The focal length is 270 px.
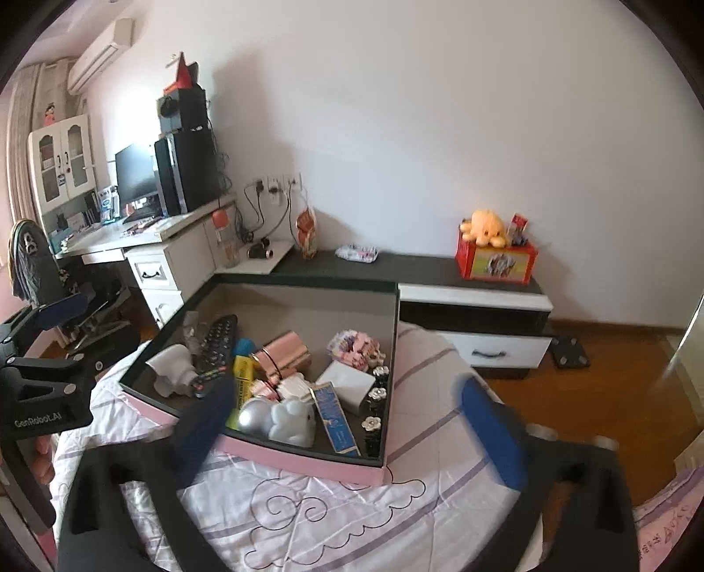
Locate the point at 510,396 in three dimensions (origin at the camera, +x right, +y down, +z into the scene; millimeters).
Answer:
(737, 428, 1006)

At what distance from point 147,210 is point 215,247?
0.61 metres

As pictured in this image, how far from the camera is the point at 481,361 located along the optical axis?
1.04 meters

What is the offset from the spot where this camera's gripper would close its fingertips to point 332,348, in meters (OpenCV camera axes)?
(-0.017, 0.015, 0.163)

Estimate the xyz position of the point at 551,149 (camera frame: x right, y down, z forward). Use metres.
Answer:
(0.924, -0.686, 0.817)

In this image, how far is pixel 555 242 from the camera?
41.16 inches

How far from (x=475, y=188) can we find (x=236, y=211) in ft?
3.83

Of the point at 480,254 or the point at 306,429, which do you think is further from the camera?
the point at 480,254

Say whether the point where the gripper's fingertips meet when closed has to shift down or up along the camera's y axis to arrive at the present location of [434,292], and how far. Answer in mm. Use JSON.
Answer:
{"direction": "up", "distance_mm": 70}

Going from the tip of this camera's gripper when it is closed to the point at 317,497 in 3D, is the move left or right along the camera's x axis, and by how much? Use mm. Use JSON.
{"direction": "left", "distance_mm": 25}

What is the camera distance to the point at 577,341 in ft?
3.83

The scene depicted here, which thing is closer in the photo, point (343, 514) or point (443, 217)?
point (343, 514)

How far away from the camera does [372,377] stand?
0.843 ft

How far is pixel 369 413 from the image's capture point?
0.23 m

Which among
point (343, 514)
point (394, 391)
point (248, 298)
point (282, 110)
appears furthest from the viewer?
point (282, 110)

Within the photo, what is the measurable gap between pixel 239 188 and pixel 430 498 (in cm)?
142.2

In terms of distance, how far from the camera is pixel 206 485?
0.18m

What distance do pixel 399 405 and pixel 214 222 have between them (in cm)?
107.0

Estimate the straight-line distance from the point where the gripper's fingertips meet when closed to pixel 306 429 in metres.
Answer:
0.10

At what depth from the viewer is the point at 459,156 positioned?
0.96 m

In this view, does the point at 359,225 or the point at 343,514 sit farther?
the point at 359,225

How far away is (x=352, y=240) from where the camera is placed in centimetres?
127.9

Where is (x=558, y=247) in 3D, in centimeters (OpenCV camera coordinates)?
(108.3, -27.4, 105.6)

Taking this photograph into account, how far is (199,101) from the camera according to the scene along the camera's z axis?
2.797ft

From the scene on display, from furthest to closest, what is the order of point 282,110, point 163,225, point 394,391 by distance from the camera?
point 282,110, point 163,225, point 394,391

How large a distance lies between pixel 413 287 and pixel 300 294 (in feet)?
2.33

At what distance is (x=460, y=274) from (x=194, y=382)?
42.08 inches
